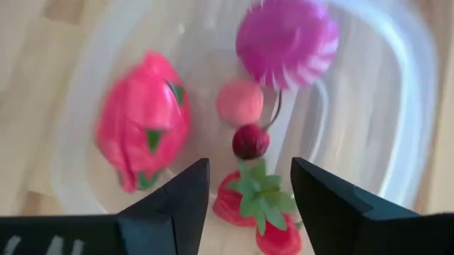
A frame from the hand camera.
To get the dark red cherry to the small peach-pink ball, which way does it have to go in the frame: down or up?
Up

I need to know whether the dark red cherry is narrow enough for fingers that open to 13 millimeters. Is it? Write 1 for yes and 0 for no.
0

